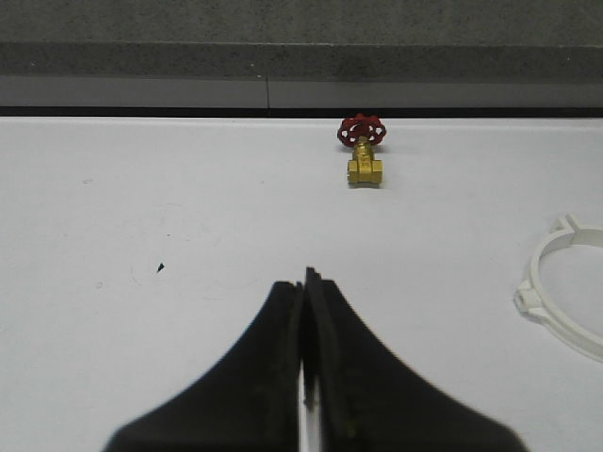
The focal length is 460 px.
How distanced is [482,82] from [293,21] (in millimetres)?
227

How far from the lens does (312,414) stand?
0.104m

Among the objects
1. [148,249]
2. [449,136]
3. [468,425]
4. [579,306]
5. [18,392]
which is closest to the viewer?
[468,425]

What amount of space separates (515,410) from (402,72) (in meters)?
0.353

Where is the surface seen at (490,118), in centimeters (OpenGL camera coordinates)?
(22.5, 10.4, -55.7)

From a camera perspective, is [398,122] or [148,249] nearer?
[148,249]

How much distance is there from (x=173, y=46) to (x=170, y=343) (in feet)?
1.035

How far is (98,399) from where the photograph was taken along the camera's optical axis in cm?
32.7

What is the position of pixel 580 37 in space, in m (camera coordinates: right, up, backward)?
(0.296, 0.178, -0.494)

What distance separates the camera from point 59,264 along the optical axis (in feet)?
1.349

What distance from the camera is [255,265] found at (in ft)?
1.336

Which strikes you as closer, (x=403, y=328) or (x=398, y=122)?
(x=403, y=328)

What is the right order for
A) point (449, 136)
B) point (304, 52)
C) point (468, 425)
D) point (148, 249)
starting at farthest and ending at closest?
point (449, 136) > point (304, 52) > point (148, 249) > point (468, 425)

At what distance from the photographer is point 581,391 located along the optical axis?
1.063 feet

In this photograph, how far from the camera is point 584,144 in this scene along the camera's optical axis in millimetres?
519

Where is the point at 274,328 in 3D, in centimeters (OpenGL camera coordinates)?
(-0.6, -2.5, -9.5)

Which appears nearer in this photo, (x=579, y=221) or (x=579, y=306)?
(x=579, y=306)

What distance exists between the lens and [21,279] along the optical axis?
400 mm

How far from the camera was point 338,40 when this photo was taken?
0.500 m

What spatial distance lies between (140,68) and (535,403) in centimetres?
49.4

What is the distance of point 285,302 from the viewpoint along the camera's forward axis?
110mm

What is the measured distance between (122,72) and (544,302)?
1.584 feet

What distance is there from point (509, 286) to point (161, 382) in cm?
28.5
